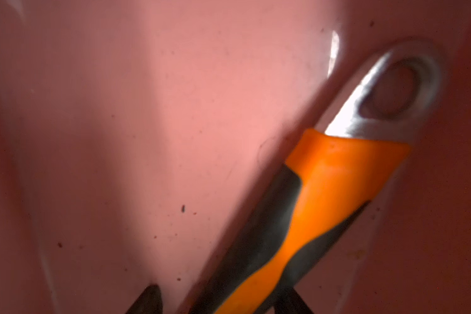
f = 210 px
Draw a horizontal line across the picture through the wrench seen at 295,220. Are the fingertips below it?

yes

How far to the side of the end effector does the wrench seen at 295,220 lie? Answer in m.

right by 0.024m

